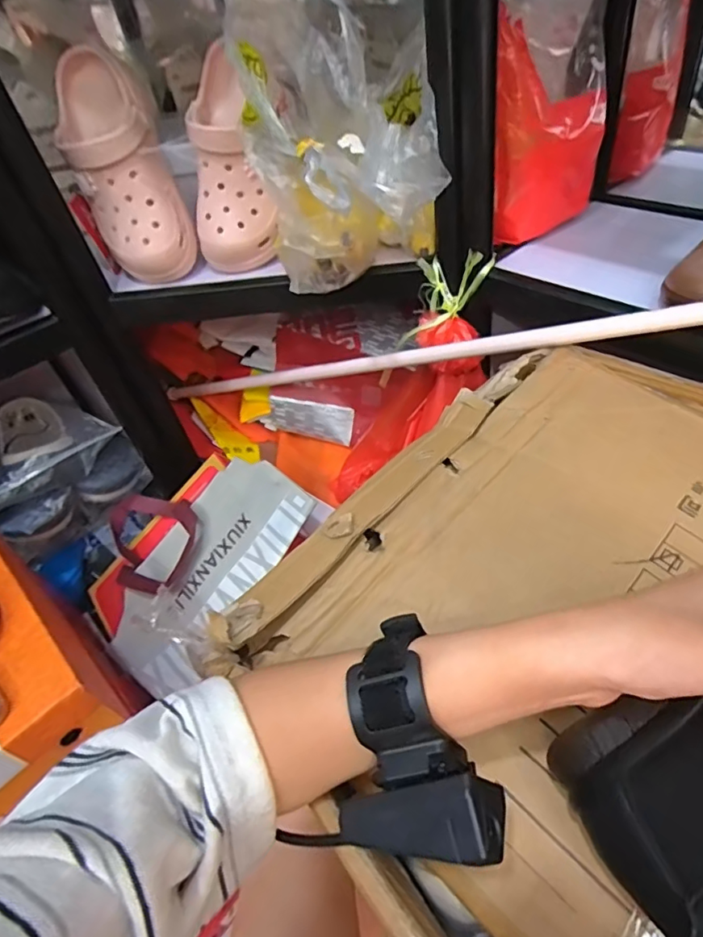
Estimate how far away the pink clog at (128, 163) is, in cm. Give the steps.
Edges: (78, 43), (157, 284)
Real size ≈ 28.9 cm
Size in the image = √((157 - 78)² + (284 - 43)²) = 254 px
Focal length ≈ 520 px
Distance from the camera = focal length · real size / size in the image = 520 · 28.9 / 254 = 59.2 cm
